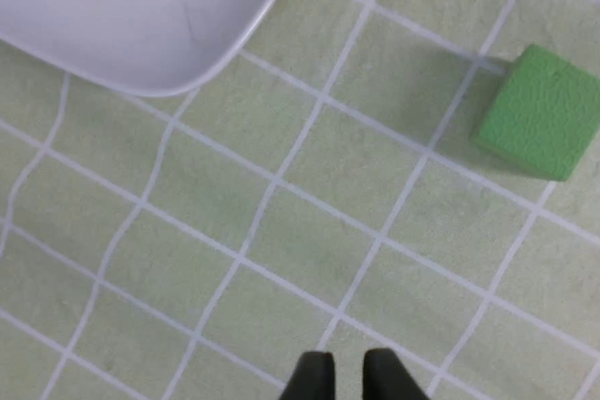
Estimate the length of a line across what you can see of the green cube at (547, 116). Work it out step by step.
Physical size ≈ 3.6 cm
Edge pixels: (499, 88), (591, 142)
Size in the image = √((591 − 499)² + (142 − 88)²) = 107 px
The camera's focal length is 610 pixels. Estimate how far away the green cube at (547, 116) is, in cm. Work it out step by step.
Distance from the camera = focal length × physical size ÷ size in the image = 610 × 3.6 ÷ 107 = 20.5 cm
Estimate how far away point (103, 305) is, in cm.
27.3
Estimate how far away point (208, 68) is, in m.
0.236
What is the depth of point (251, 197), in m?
0.260
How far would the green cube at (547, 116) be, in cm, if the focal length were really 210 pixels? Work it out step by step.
Distance from the camera = focal length × physical size ÷ size in the image = 210 × 3.6 ÷ 107 = 7.1 cm
